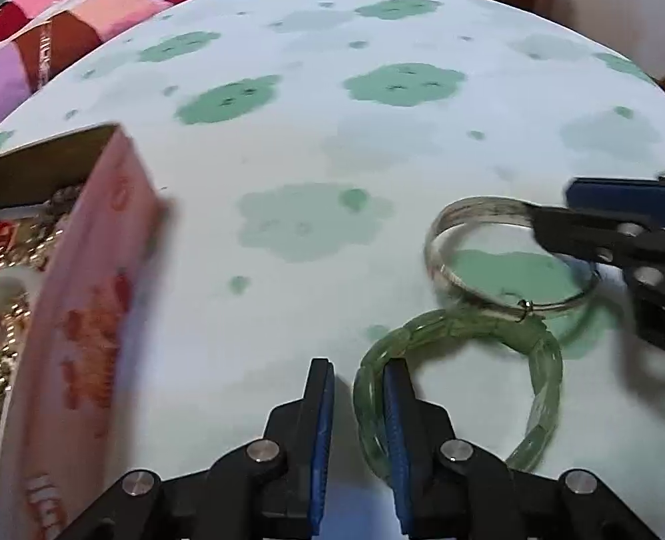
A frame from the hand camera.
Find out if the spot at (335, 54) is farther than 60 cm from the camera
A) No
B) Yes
A) No
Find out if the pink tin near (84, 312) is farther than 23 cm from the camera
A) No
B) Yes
A) No
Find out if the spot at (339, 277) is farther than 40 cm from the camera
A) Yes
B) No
B) No
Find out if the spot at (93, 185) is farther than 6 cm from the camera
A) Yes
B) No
A) Yes
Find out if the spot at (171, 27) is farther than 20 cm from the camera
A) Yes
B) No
A) Yes
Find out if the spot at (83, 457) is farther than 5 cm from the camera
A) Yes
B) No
A) Yes
